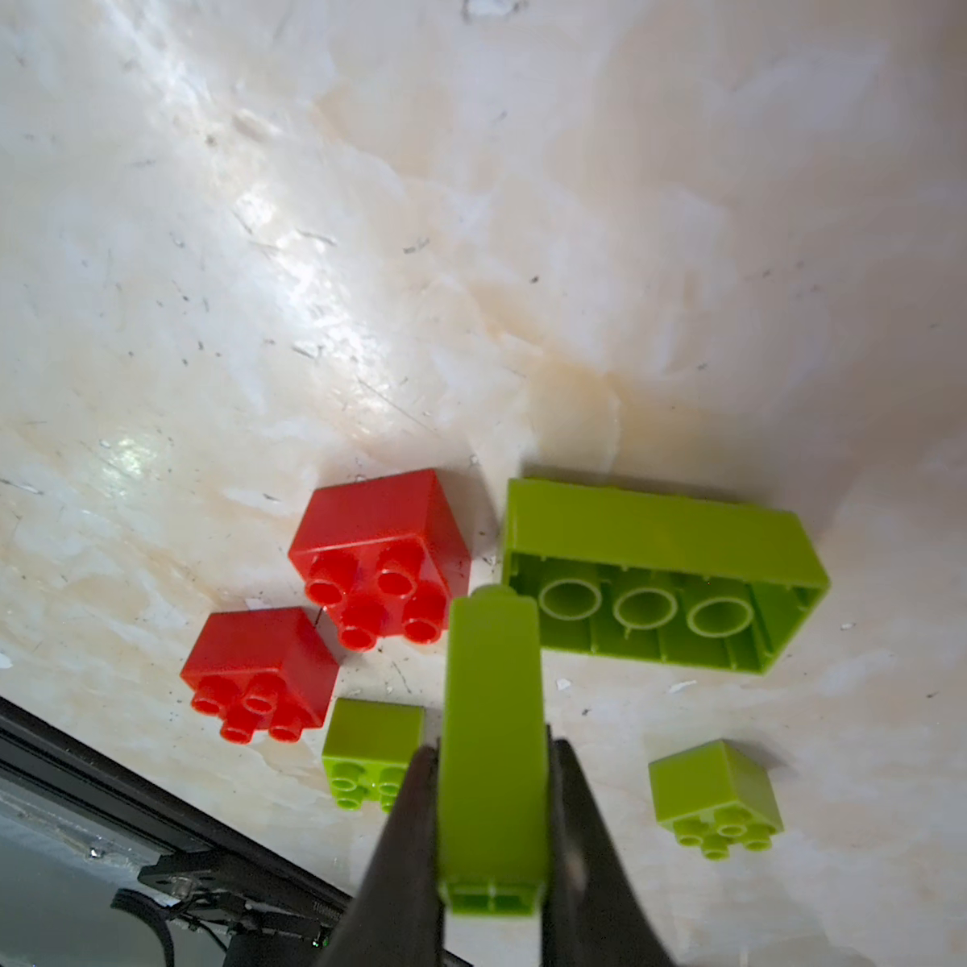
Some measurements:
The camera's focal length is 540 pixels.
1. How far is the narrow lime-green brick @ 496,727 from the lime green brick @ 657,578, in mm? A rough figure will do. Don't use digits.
Forty-eight millimetres.
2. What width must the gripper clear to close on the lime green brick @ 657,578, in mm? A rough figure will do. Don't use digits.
Thirty-six millimetres.
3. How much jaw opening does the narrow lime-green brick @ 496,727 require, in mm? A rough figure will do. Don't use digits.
Fifteen millimetres.
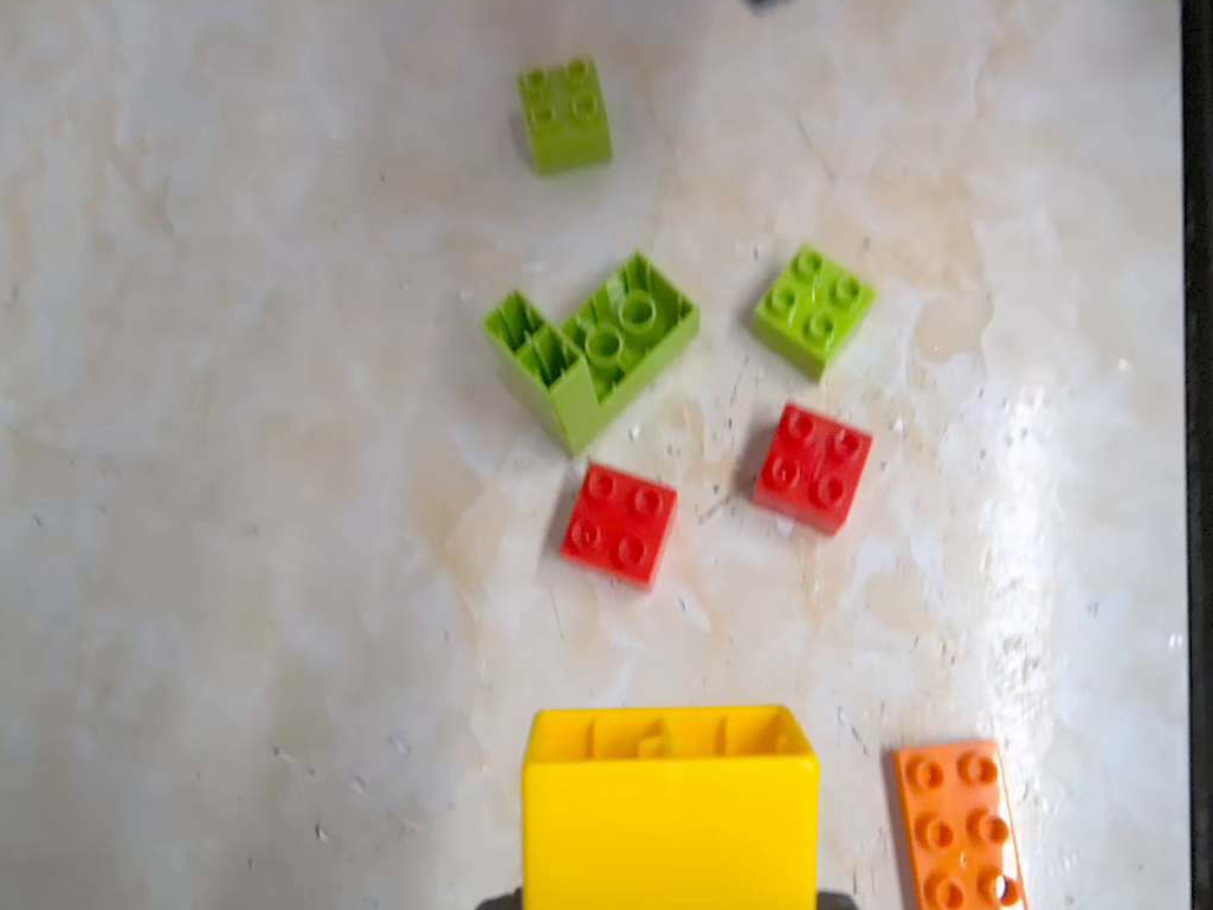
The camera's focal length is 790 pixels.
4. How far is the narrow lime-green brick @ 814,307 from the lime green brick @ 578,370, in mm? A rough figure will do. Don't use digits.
Ninety-four millimetres.
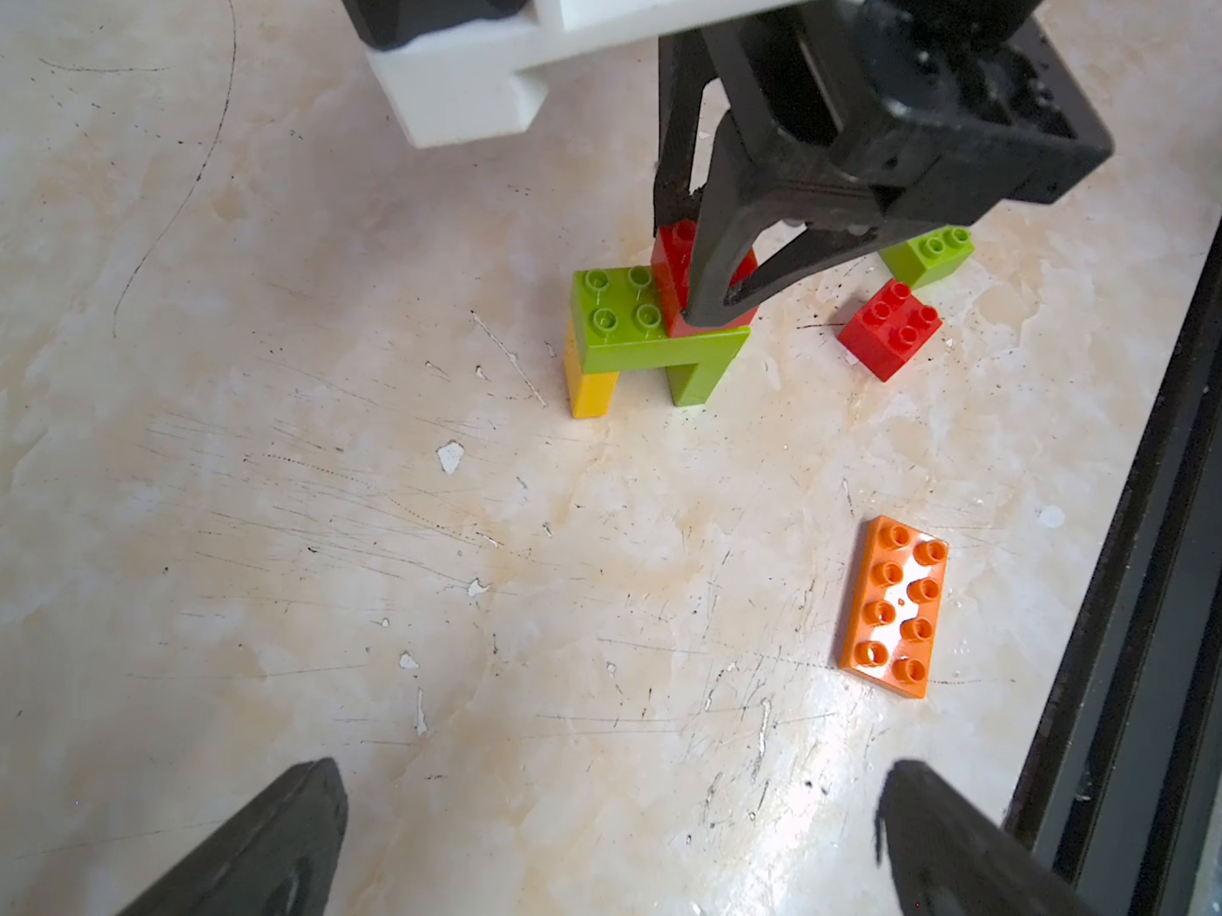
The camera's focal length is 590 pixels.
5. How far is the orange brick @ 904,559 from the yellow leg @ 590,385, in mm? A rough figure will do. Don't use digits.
One hundred forty-nine millimetres.
